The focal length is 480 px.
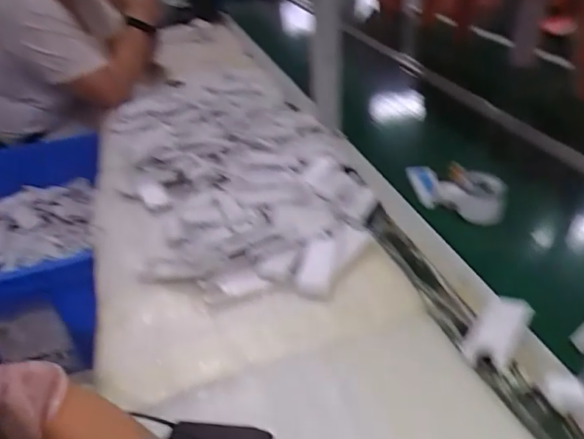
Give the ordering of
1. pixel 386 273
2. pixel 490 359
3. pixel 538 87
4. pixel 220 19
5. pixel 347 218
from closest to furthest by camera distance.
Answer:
pixel 490 359 < pixel 386 273 < pixel 347 218 < pixel 538 87 < pixel 220 19

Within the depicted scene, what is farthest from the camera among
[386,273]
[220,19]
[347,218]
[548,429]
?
[220,19]

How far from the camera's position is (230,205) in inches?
25.72

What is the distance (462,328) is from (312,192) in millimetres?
279

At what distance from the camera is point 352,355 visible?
0.485 m

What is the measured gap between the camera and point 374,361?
477 mm

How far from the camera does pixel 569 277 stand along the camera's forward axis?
3.118ft

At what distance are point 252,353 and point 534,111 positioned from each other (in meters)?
1.238

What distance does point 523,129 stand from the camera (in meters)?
0.926

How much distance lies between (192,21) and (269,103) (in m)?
0.758

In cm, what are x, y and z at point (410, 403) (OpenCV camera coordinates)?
(11.0, 17.0, 44.7)

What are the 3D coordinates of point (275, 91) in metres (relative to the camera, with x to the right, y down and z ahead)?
(-0.036, -0.277, 1.045)

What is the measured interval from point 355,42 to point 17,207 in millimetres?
1191

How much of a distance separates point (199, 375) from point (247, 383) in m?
0.051

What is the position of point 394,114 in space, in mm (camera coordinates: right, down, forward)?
(370, -377, 1746)

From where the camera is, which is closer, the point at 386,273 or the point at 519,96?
the point at 386,273

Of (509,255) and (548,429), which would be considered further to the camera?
(509,255)

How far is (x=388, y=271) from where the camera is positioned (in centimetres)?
58.6

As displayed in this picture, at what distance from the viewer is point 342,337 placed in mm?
503

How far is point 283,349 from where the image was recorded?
49.9cm

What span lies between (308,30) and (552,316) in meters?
1.526

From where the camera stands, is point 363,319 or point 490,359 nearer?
point 490,359

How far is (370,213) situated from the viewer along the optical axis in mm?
680
